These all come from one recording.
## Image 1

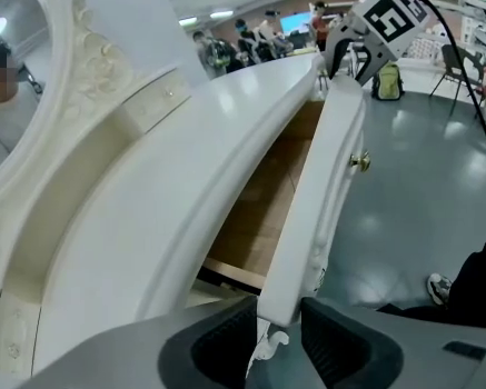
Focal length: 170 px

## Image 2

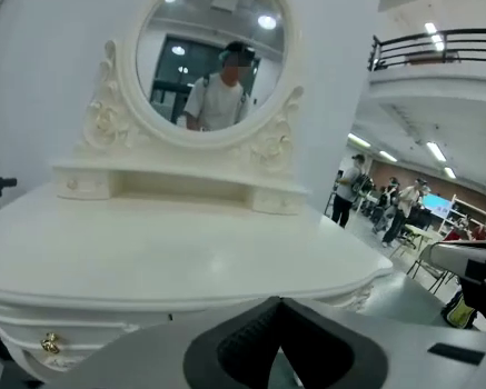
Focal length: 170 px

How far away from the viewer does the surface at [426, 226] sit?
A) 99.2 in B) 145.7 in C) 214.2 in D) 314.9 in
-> A) 99.2 in
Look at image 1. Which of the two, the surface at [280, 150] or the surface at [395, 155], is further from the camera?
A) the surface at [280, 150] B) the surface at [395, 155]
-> B) the surface at [395, 155]
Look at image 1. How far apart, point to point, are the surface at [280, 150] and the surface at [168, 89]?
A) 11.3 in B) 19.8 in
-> A) 11.3 in
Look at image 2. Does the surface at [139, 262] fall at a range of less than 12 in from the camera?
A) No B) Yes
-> B) Yes
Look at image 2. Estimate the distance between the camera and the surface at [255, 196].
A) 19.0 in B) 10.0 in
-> A) 19.0 in
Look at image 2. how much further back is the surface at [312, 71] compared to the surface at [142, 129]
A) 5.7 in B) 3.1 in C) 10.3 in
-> B) 3.1 in
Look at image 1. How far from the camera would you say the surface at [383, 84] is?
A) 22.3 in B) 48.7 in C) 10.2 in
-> B) 48.7 in
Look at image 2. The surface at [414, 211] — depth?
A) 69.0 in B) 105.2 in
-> B) 105.2 in
